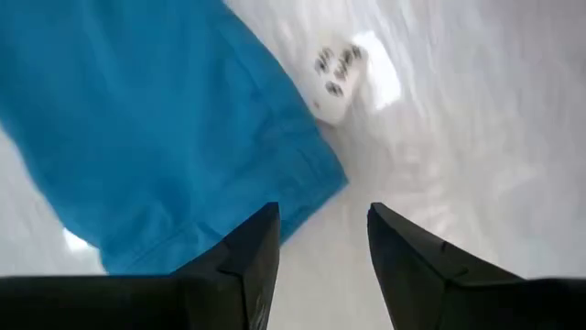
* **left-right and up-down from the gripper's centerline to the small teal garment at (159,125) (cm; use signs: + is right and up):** [-9.6, +1.4]
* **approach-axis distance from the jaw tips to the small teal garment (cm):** 8.9
